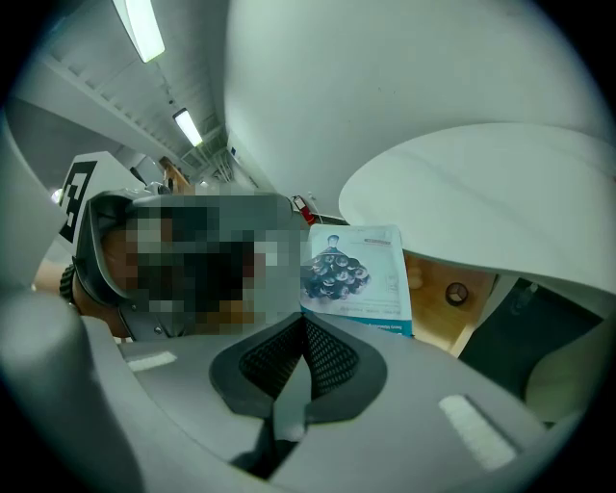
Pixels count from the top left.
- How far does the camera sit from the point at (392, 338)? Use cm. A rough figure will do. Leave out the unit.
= 6
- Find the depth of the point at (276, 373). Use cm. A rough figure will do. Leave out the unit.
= 7
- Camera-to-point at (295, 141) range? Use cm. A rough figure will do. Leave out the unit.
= 111
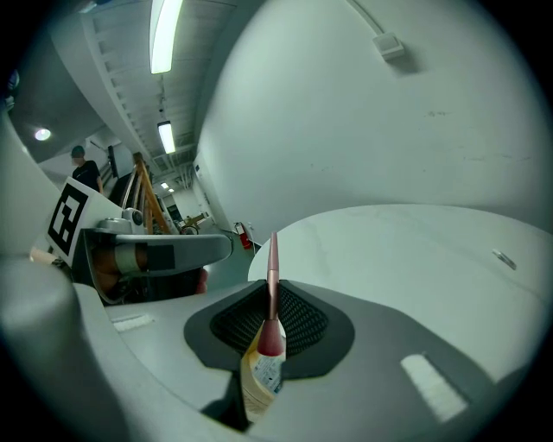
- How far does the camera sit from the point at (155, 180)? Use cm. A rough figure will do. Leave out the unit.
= 361
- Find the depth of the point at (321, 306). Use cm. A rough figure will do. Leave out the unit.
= 6
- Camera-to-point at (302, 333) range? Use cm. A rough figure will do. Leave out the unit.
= 7
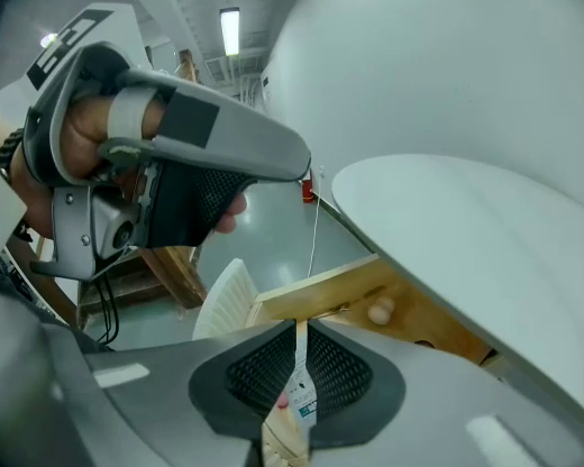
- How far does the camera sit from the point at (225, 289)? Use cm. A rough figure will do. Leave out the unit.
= 19
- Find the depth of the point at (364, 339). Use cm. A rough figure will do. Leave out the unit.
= 7
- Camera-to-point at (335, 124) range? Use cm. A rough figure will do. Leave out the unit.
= 112
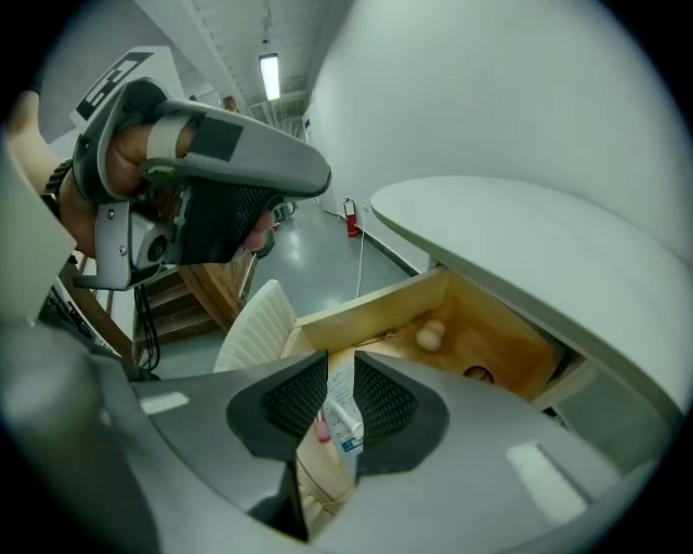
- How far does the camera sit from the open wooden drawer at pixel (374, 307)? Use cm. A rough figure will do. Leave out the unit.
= 25
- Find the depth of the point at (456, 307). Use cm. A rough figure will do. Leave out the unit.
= 27
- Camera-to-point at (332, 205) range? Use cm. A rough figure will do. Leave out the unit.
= 278
